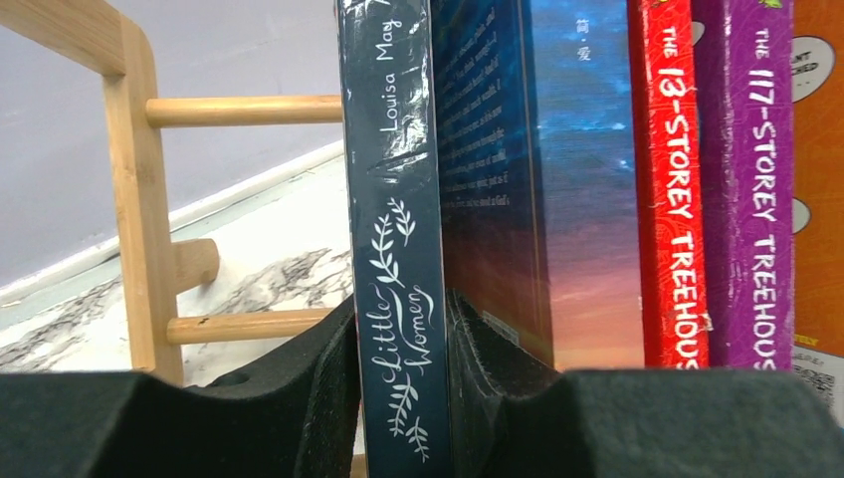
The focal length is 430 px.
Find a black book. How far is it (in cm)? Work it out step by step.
Location: (385, 30)
Opposite edges: (351, 241), (440, 235)
Size in pixels = √((440 - 351)² + (241 - 235)²) = 89 px
Physical size ≈ 2.1 cm
Distance from the camera = focal length · physical size / size in pixels = 430 · 2.1 / 89 = 10.1 cm
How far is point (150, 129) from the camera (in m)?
0.222
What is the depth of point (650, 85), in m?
0.117
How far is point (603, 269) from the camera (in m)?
0.103
